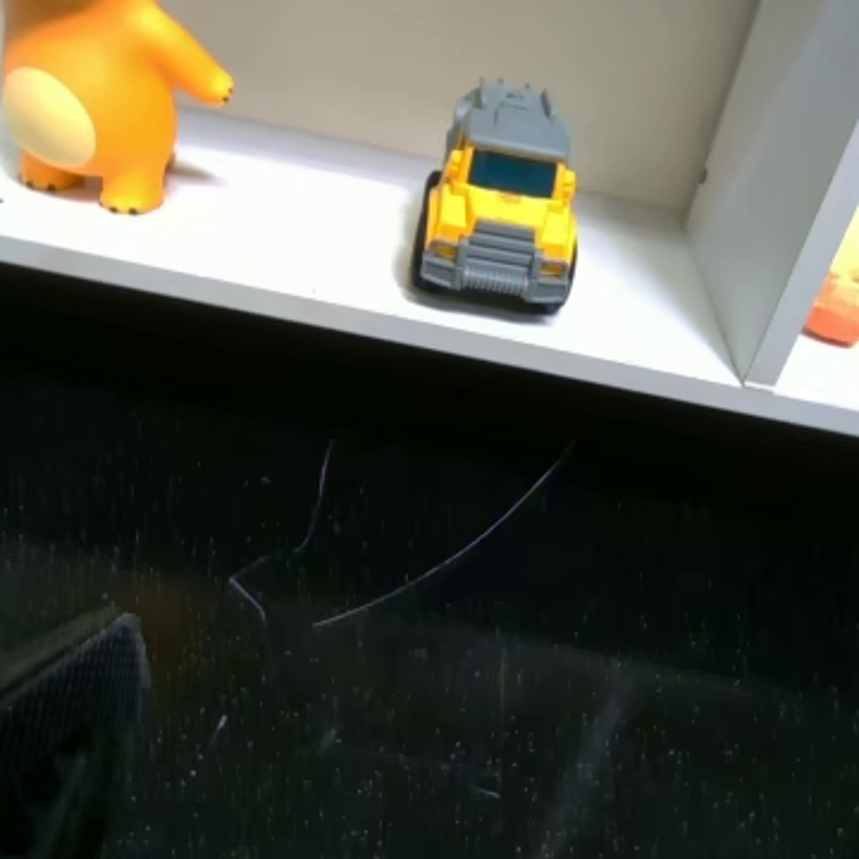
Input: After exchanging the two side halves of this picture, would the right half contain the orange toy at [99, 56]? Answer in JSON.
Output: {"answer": "yes"}
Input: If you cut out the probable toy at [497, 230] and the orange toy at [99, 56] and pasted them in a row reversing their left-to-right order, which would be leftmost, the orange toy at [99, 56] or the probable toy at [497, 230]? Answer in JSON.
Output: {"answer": "the probable toy"}
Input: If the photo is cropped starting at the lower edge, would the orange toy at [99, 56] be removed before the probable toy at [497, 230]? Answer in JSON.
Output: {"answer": "no"}
